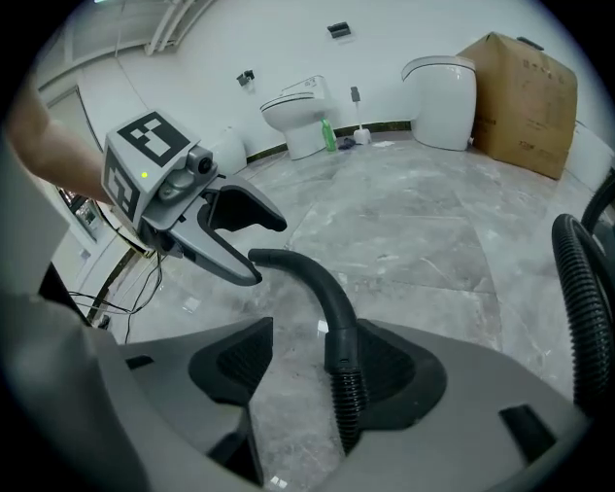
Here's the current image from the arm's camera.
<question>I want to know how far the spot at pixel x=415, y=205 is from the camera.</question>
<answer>30.1 centimetres.</answer>
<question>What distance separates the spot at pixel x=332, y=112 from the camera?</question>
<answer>117.2 centimetres.</answer>
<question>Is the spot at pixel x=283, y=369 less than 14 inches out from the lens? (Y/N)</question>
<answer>Y.</answer>
